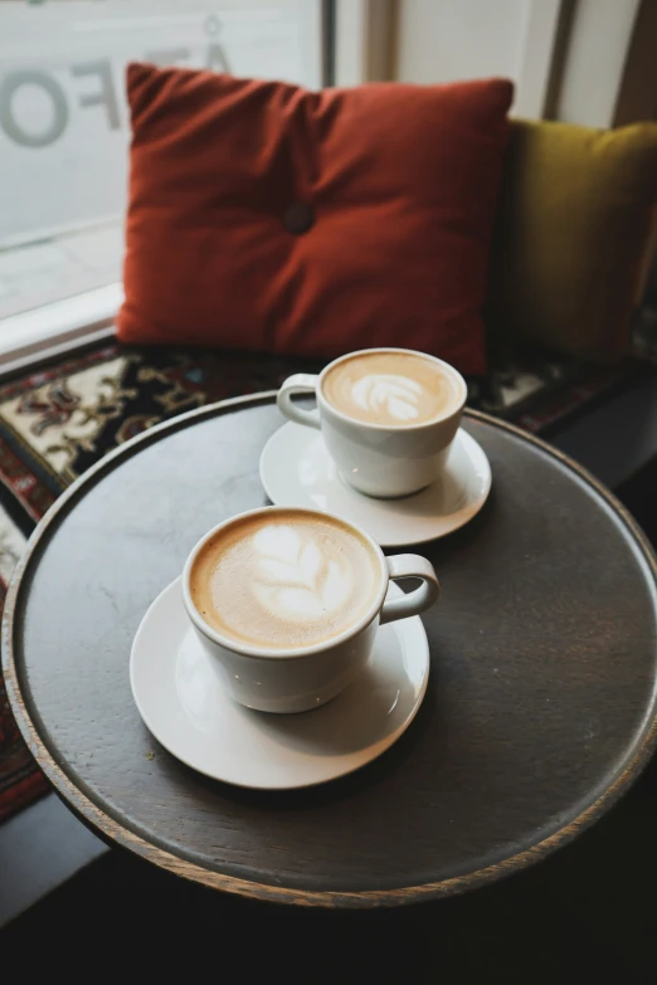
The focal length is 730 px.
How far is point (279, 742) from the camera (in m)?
0.496
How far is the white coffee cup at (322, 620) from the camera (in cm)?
46.1
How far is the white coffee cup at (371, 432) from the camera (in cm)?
64.3
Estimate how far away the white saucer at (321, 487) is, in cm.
68.5
